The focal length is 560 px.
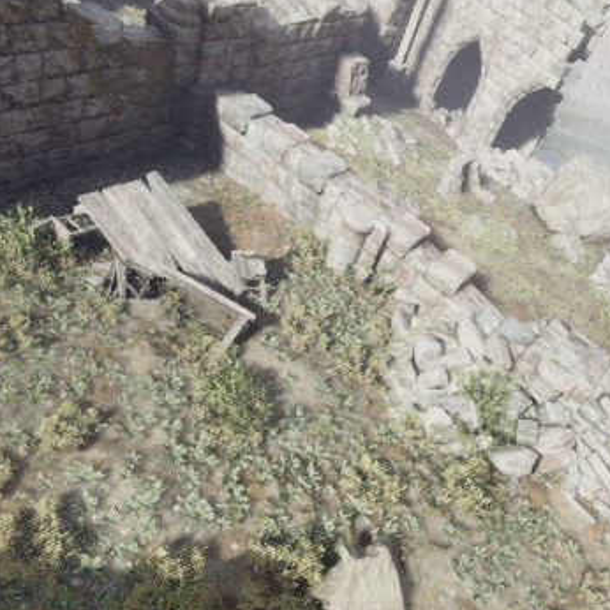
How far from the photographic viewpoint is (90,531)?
6.96m

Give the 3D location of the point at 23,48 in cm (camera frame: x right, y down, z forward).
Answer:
(-445, -410, 971)

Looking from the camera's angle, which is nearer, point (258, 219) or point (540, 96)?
point (258, 219)

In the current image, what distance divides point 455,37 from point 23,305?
52.5 feet

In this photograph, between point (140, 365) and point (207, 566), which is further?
point (140, 365)

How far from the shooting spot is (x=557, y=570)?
7612 mm

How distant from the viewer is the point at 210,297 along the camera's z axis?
9607 millimetres

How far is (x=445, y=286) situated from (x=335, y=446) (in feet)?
12.8

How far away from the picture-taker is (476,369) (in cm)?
956

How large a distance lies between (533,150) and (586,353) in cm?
1373

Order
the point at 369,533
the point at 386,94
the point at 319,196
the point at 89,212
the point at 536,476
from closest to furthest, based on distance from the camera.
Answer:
the point at 369,533 < the point at 536,476 < the point at 89,212 < the point at 319,196 < the point at 386,94

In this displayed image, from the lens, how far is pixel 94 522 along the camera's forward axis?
704 centimetres

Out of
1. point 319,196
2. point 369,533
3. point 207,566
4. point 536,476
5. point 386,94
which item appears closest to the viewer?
point 207,566

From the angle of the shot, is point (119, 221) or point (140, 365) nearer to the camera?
point (140, 365)

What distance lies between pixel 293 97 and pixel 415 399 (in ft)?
32.2

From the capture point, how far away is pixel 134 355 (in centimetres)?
902

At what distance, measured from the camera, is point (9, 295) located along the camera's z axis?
9.42m

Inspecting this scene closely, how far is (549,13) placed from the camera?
16084 mm

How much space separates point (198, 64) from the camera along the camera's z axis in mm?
12171

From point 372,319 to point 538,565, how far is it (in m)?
5.05

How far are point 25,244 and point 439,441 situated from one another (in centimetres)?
757

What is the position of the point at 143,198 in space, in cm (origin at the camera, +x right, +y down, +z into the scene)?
(-283, -189, 1055)

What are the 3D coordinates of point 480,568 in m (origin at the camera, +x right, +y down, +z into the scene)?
(2.44, 3.64, 7.47)
